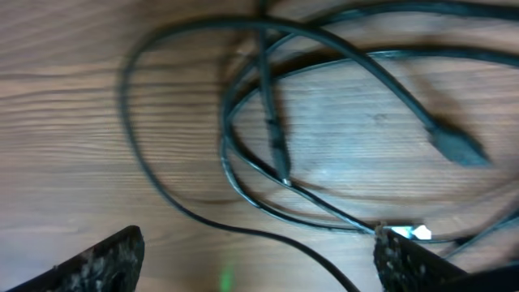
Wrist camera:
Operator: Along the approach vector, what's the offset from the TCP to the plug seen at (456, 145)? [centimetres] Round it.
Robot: 5 centimetres or so.
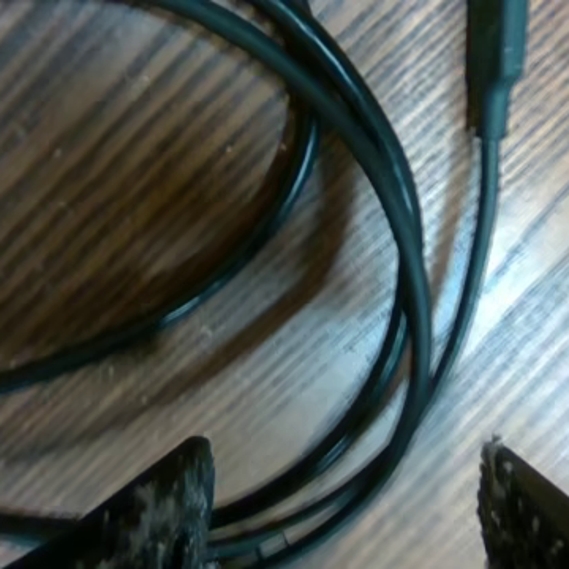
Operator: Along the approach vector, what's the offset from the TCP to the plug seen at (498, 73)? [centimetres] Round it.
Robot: 3 centimetres or so.
